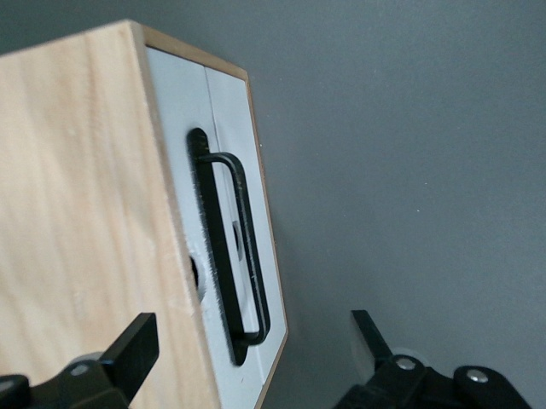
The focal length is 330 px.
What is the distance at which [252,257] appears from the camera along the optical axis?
0.861 ft

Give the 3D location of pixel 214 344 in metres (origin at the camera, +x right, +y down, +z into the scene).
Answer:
(-0.047, 0.105, 0.254)

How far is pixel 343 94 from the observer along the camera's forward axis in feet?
1.213

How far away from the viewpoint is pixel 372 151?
37.6 cm

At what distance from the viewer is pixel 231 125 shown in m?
0.326

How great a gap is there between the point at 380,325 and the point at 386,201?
0.162 m

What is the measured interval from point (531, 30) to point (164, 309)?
0.412 meters

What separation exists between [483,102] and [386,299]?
247mm

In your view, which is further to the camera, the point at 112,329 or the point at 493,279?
the point at 493,279

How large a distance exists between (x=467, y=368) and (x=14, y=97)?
297 millimetres

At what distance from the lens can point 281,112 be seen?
391 millimetres

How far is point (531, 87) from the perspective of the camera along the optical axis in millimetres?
325

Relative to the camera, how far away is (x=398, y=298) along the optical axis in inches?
16.05

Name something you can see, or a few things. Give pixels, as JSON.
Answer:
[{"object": "handle", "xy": [242, 247]}]

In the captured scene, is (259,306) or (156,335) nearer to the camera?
(156,335)

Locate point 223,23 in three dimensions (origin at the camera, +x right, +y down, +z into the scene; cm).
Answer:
(-6.1, -21.7, 38.5)

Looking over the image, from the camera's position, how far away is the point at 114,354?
0.117 m

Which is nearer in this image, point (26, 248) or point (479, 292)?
point (26, 248)
